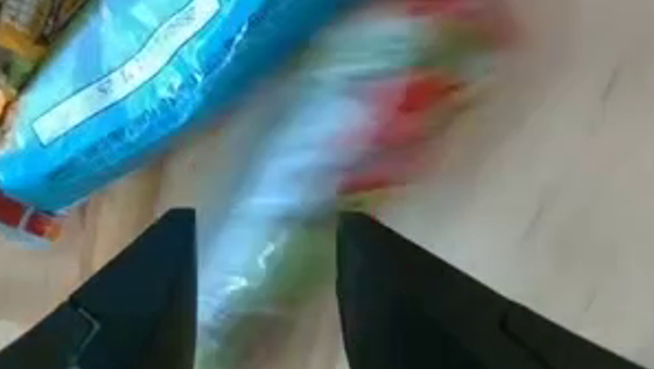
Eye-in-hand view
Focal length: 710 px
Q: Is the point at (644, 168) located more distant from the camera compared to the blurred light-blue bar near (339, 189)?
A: Yes
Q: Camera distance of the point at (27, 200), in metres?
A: About 0.14m.
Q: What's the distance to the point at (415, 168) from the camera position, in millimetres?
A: Roughly 152mm.
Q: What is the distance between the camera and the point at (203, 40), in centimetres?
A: It's 12cm away.
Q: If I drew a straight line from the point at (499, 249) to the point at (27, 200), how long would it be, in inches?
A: My estimate is 4in.
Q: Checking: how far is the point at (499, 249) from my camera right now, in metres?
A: Estimated at 0.17m.
